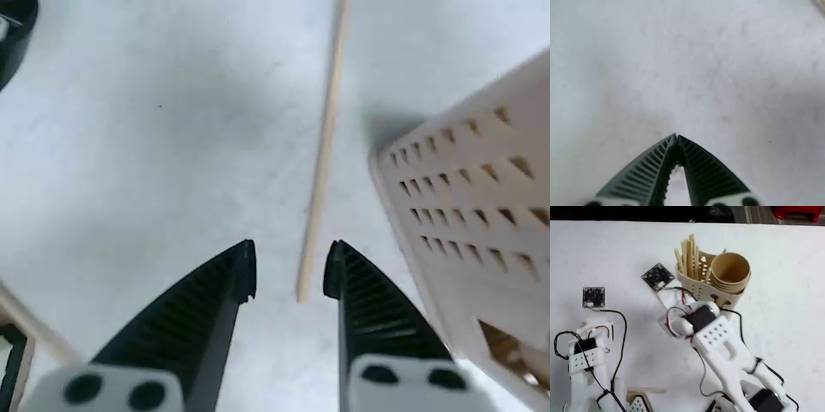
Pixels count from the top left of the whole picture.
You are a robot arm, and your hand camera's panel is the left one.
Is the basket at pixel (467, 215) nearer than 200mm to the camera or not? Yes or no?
Yes
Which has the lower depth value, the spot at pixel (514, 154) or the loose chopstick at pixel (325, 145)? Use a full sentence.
Checking the spot at pixel (514, 154) against the loose chopstick at pixel (325, 145), the one with less depth is the spot at pixel (514, 154).
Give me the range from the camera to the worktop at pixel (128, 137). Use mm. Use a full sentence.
In this image, the depth of the worktop at pixel (128, 137) is roughly 229mm.
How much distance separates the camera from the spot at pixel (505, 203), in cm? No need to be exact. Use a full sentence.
Along the camera's viewing axis, the spot at pixel (505, 203) is 13cm out.
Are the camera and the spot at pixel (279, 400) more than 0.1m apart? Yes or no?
Yes
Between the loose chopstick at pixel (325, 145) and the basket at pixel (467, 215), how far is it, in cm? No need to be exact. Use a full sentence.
As the crow flies, the basket at pixel (467, 215) to the loose chopstick at pixel (325, 145) is 10cm.
